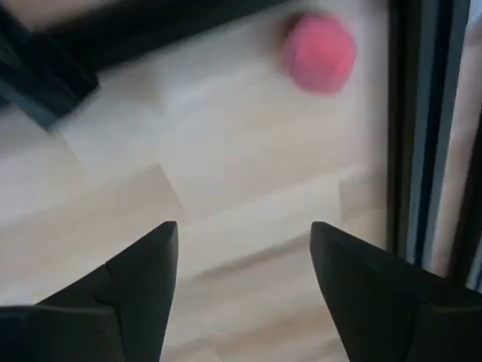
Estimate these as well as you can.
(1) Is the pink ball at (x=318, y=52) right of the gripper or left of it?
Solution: Right
